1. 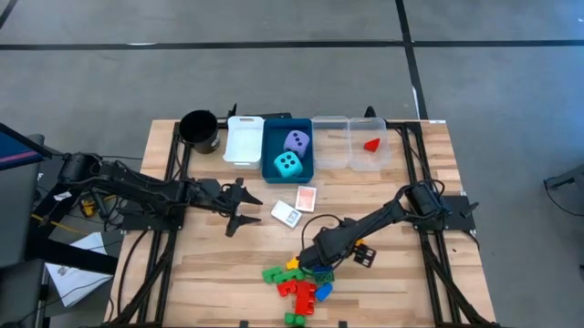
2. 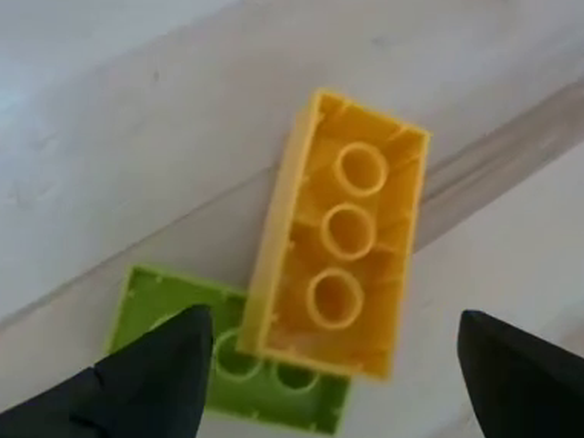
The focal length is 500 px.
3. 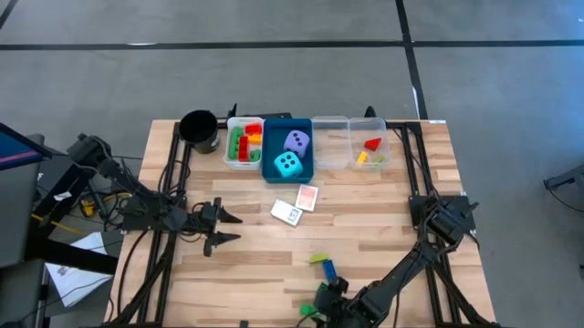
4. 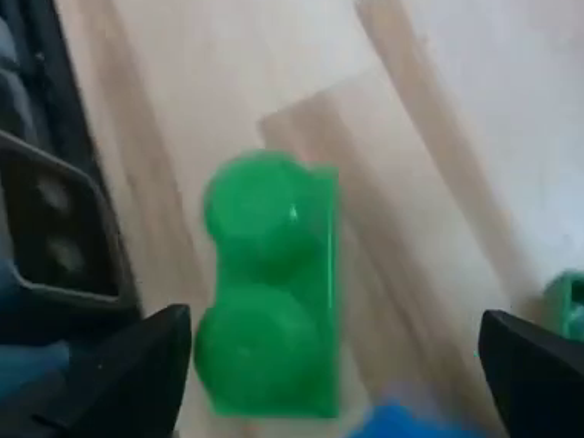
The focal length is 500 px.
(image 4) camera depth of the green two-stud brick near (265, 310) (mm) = 108
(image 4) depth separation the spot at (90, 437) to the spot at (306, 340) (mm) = 47
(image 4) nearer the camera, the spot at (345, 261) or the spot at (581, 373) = spot at (581, 373)
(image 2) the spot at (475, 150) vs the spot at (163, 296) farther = spot at (475, 150)
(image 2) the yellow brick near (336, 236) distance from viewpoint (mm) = 118
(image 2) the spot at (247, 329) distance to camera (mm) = 118
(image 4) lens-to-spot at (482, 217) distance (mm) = 135
